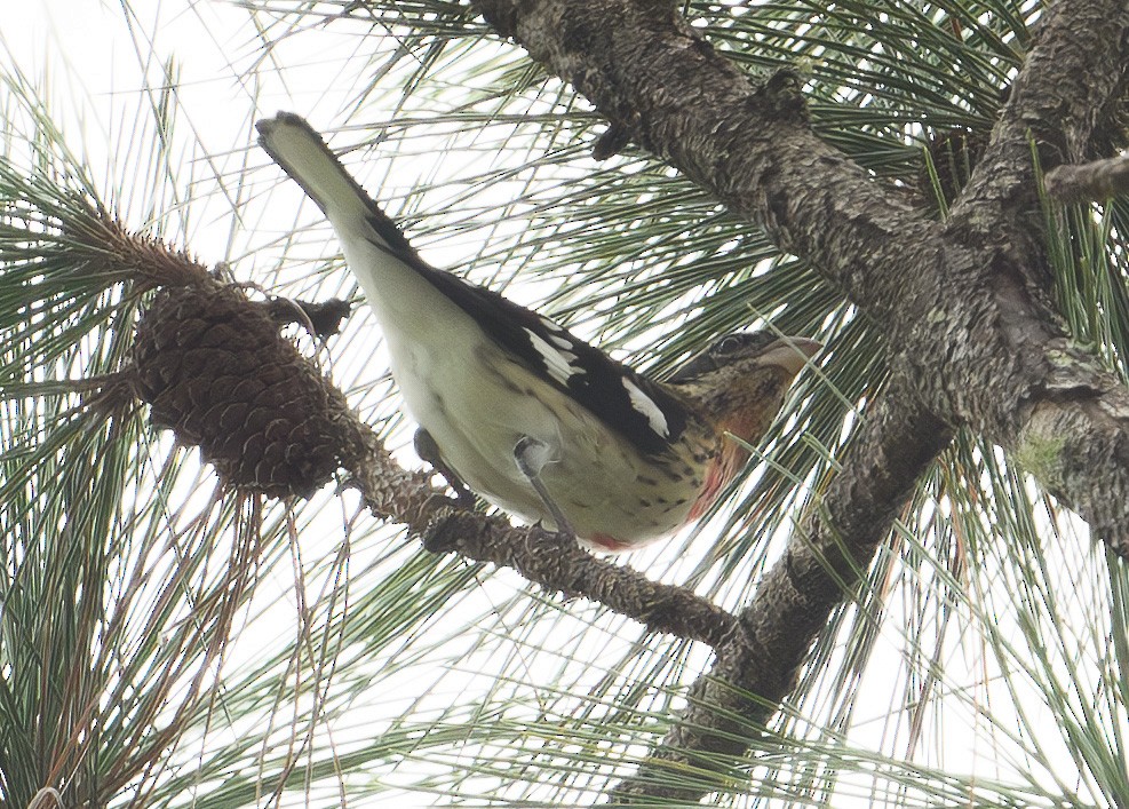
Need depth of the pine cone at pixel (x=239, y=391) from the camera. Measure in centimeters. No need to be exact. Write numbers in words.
Forty-six centimetres
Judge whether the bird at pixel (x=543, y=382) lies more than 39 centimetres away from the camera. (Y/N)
Y
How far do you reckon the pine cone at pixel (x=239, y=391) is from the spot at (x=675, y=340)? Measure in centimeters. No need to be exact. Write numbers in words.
Fifteen centimetres
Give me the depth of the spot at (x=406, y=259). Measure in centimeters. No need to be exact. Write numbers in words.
Fifty-three centimetres
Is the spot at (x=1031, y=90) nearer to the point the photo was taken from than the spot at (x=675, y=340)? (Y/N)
Y
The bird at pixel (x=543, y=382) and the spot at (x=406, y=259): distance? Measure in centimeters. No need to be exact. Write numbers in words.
Seven centimetres
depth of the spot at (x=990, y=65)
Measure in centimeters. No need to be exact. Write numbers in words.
Forty-seven centimetres
